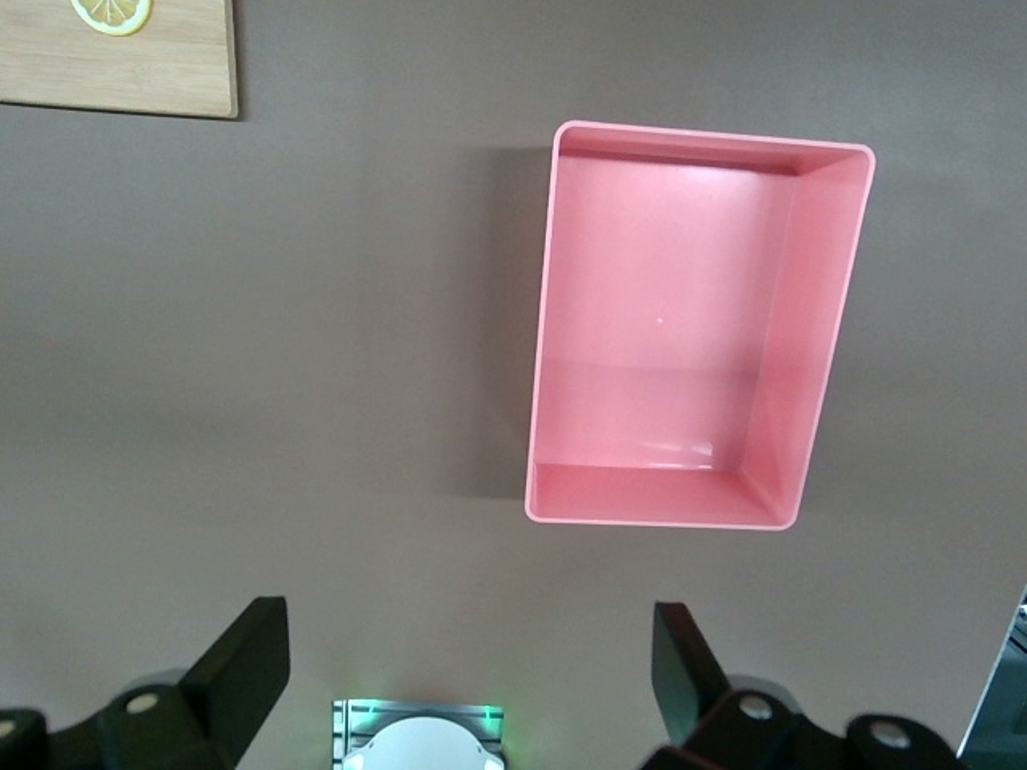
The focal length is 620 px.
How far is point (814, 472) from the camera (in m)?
0.64
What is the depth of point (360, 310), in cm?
57.2
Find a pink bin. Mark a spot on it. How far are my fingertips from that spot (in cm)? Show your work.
Where the fingertips would meet: pixel (476, 613), depth: about 16.4 cm
Pink bin: pixel (700, 249), depth: about 56.8 cm
Ahead = object depth - fingertip depth = 56.8 - 16.4 = 40.4 cm
Right of the fingertips: about 17.8 cm
Down from the fingertips: about -18.6 cm
Distance = sqrt(ahead^2 + right^2 + down^2) = sqrt(40.4^2 + 17.8^2 + (-18.6)^2) = 47.9 cm
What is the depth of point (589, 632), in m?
0.69
